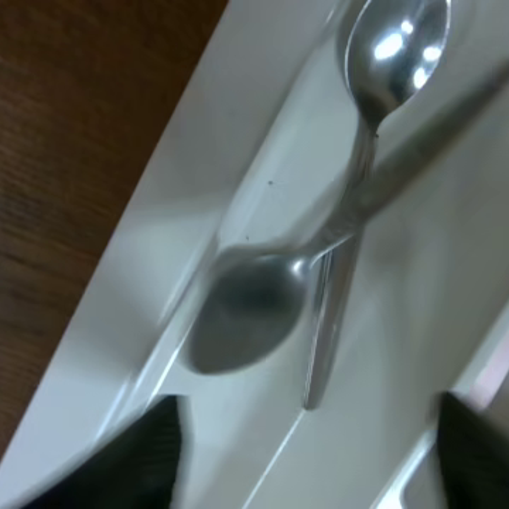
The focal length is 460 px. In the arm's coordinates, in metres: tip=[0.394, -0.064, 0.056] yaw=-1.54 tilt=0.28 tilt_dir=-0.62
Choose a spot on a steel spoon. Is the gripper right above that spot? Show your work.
Steel spoon: at (252, 304)
Where the gripper would land: (277, 309)
Error right in the image ≈ -0.009 m
Error up in the image ≈ 0.002 m
Image right, in the arm's axes = (cos(yaw), sin(yaw)) = (cos(-1.54), sin(-1.54)) = (0.031, -1.000)
Image up, in the arm's axes = (-sin(yaw), cos(yaw)) = (1.000, 0.031)
Move = error right * image right + error up * image up = -0.009 * (0.031, -1.000) + 0.002 * (1.000, 0.031) = (0.002, 0.009) m
Target = tip + move = (0.394, -0.064) + (0.002, 0.009) = (0.396, -0.055) m
Length of the move = sqrt(0.002^2 + 0.009^2) = 0.009 m
Lined up (within 0.02 m)? 0.009 < 0.02, so yes
